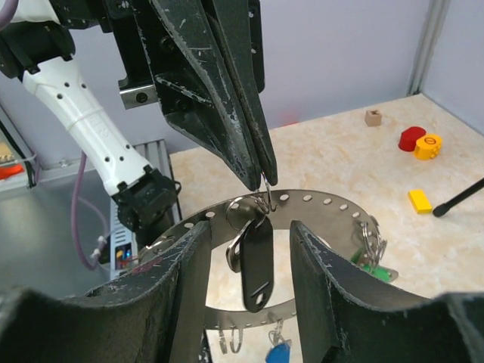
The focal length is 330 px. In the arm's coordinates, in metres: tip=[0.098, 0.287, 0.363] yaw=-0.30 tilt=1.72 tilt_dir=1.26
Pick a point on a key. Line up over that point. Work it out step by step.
Key: pixel (255, 240)
Where the gripper would land: (250, 228)
Error right in the image ≈ 0.001 m
Error up in the image ≈ 0.004 m
Image right, in the arm's axes = (cos(yaw), sin(yaw)) = (cos(-0.30), sin(-0.30)) = (0.955, -0.296)
Image up, in the arm's axes = (-sin(yaw), cos(yaw)) = (0.296, 0.955)
Move = error right × image right + error up × image up = 0.001 × (0.955, -0.296) + 0.004 × (0.296, 0.955) = (0.002, 0.004) m
New position = tip + move = (0.098, 0.287) + (0.002, 0.004) = (0.100, 0.291) m
Length of the move = √(0.002² + 0.004²) = 0.004 m
Lined up before the move (within 0.02 m)? 0.004 < 0.02, so yes
